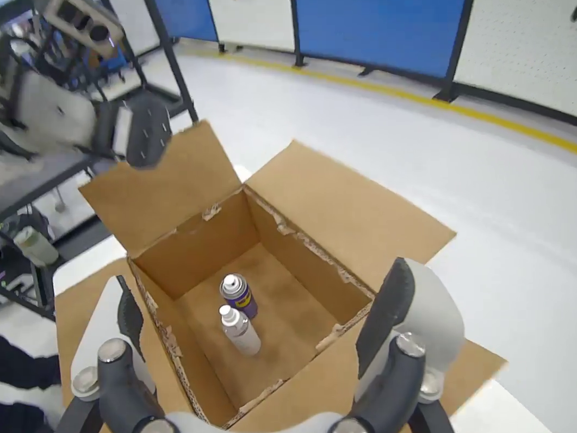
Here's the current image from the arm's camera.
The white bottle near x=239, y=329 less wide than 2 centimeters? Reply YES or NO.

NO

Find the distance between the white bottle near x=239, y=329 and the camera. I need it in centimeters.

36.1 centimeters

